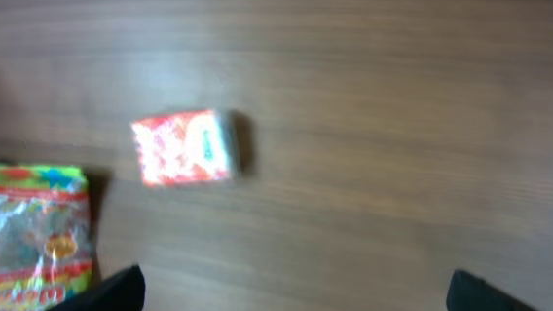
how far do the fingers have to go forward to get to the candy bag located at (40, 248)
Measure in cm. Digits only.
14.5
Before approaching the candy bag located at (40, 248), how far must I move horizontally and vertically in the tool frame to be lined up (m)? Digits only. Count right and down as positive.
[-0.223, 0.105]
